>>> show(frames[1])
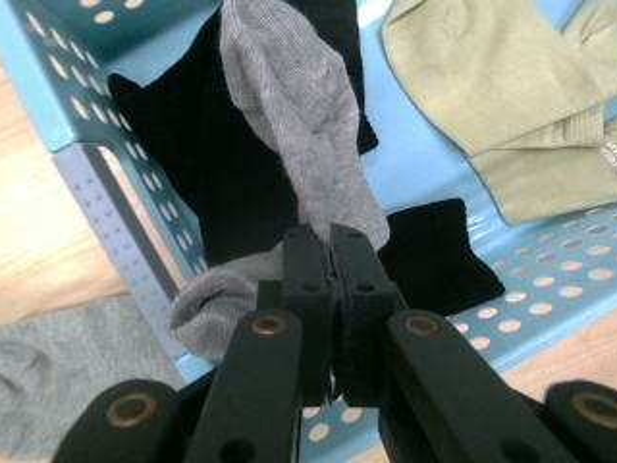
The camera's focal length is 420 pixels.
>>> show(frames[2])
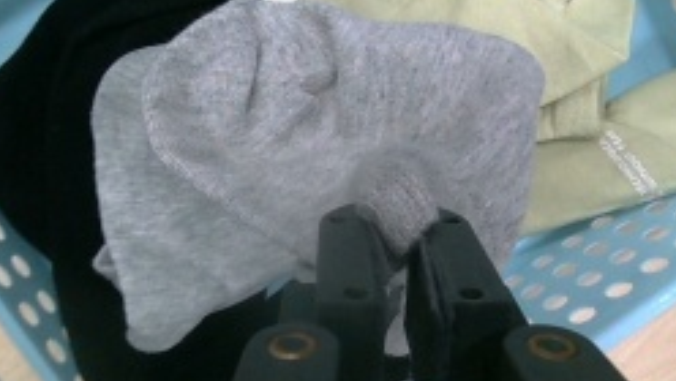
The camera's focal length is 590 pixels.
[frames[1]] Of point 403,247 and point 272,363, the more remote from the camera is point 403,247.
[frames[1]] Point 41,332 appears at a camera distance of 19.4 cm.
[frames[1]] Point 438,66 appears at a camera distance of 22.4 cm.
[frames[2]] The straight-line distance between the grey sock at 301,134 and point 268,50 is 1.9 cm.
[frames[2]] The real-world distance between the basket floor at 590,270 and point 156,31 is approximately 17.4 cm.
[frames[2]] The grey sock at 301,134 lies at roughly 12.9 cm from the camera.
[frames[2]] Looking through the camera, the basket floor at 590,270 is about 21.1 cm away.
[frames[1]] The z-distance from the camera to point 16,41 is 12.2 cm.
